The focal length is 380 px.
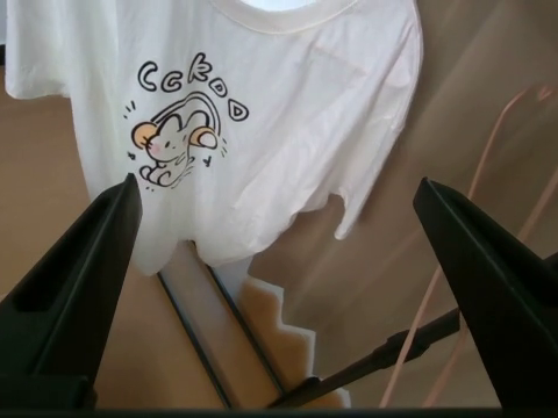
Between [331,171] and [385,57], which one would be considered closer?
[385,57]

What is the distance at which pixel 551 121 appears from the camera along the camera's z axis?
42.7cm

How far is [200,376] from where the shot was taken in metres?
1.08

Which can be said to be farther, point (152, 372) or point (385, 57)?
point (152, 372)

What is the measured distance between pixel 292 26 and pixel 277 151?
0.672 ft

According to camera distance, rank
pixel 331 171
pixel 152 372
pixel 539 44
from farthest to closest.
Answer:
pixel 152 372 → pixel 331 171 → pixel 539 44

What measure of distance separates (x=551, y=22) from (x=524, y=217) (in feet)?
0.71

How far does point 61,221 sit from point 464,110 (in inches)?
47.60

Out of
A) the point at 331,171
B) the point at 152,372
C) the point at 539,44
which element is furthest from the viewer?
the point at 152,372

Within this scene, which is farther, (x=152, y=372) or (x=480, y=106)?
(x=152, y=372)

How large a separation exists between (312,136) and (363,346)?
543 mm

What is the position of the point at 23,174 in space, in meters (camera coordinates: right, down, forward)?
(-0.904, -0.122, 1.263)

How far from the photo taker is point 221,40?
443 mm

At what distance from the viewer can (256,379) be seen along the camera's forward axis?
3.664 feet

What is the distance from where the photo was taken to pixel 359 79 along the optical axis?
0.46 meters

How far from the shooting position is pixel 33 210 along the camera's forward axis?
3.938ft

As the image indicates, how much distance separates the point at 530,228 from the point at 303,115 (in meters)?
0.31

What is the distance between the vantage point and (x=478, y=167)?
0.52 m

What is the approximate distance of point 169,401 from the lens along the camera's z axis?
1031 mm

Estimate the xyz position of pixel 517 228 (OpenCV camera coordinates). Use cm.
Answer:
(30.0, 2.4, 49.5)

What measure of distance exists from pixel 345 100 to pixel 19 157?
1310 millimetres

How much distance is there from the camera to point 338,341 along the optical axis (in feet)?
3.31

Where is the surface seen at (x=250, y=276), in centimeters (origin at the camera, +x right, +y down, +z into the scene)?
(-9.9, 23.2, 129.2)
